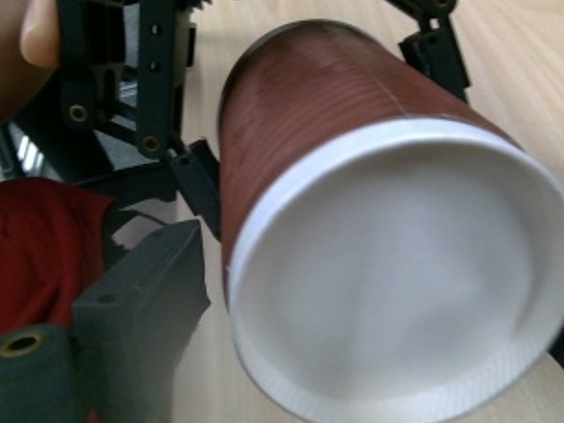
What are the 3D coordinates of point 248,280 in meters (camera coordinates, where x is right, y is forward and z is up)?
(-0.005, 0.063, -0.011)

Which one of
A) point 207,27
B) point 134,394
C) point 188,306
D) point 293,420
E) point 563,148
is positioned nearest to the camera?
point 134,394

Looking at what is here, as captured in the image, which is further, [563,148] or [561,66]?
[561,66]

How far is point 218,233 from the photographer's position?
12.5 cm

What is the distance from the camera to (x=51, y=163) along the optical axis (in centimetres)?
44.9

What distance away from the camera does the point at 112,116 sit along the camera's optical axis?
113 millimetres

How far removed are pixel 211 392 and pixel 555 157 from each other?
20.0 cm

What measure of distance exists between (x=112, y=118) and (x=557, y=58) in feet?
0.81

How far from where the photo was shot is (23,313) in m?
0.26

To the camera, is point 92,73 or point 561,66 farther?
point 561,66

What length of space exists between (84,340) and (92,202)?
304mm

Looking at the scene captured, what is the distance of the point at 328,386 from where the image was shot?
6.4cm

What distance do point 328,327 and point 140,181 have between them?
0.40 m

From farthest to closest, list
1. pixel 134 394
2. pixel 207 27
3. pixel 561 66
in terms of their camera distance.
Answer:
pixel 207 27 → pixel 561 66 → pixel 134 394

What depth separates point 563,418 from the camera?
13.9 cm

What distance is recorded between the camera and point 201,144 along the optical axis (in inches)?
4.66

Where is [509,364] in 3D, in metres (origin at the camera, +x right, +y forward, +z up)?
(0.037, 0.062, -0.025)

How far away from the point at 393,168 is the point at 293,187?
0.01 meters

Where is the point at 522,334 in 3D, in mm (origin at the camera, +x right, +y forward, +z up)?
(39, 62, -20)

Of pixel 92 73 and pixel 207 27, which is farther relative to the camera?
pixel 207 27

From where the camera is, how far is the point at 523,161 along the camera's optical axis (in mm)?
57

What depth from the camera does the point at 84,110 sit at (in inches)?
4.16

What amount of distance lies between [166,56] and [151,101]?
0.01 m
